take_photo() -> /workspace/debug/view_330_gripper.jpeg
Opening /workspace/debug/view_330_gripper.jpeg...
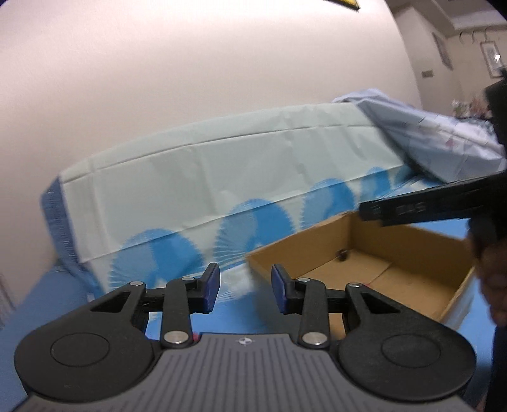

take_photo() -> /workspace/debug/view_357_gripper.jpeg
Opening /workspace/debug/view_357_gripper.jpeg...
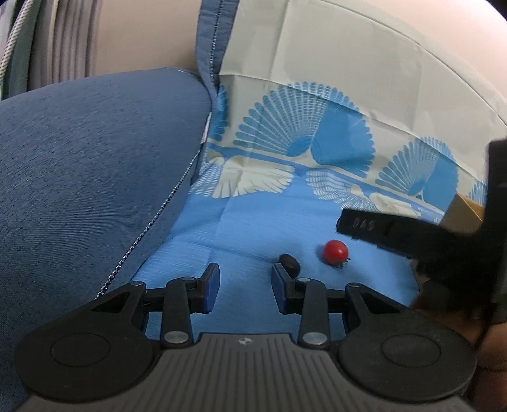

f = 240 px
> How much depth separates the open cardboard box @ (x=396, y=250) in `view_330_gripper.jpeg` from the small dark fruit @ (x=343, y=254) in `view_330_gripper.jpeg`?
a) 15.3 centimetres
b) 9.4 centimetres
b
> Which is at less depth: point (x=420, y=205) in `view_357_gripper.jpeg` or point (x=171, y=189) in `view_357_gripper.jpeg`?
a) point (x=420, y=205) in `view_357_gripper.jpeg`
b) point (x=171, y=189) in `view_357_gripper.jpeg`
b
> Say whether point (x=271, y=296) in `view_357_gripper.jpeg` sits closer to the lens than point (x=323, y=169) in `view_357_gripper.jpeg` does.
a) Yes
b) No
a
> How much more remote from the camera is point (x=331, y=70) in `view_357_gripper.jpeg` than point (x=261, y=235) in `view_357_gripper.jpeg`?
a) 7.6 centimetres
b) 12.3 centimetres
a
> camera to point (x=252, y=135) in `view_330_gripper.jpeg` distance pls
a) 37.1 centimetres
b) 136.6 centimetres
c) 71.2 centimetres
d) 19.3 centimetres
c
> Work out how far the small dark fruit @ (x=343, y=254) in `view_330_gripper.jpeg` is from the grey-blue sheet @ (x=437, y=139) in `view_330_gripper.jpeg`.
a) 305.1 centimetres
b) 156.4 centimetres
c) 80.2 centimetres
c
